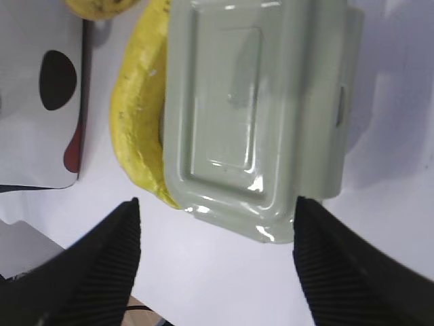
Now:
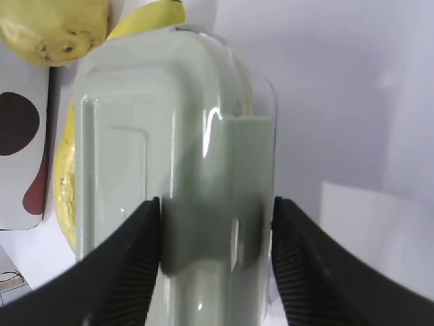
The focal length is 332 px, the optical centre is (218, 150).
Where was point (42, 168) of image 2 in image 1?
[78, 127]
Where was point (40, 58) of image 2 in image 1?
[94, 7]
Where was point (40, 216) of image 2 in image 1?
[76, 175]
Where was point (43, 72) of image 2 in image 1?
[78, 33]
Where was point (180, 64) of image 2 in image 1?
out of view
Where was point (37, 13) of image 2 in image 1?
out of view
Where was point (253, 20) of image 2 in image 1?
out of view
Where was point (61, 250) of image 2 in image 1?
[101, 201]
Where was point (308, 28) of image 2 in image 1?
out of view
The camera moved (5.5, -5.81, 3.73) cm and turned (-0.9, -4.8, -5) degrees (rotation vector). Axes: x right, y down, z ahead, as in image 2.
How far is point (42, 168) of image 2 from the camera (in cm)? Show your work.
In image 1: (78, 127)
Lens distortion: small
With the camera's turn undone = (78, 127) rotated by (0.9, 4.8, 5) degrees = (112, 112)
Shift in x = 112 - 42 = 70 px
Pixels from centre = 112 - 218 = -106 px
Depth = (focal length × move right - pixels from centre × move ahead) / shift = (332 × 5.5 - (-106) × 3.73) / 70 = (1826 - (-395.38)) / 70 = 2221.38 / 70 = 31.7 cm
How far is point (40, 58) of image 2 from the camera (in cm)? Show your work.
In image 1: (94, 7)
Lens distortion: small
With the camera's turn undone = (94, 7) rotated by (0.9, 4.8, 5) degrees = (137, -4)
Shift in x = 137 - 40 = 97 px
Pixels from centre = 137 - 218 = -81 px
Depth = (focal length × move right - pixels from centre × move ahead) / shift = (332 × 5.5 - (-81) × 3.73) / 97 = (1826 - (-302.13)) / 97 = 2128.13 / 97 = 21.9 cm
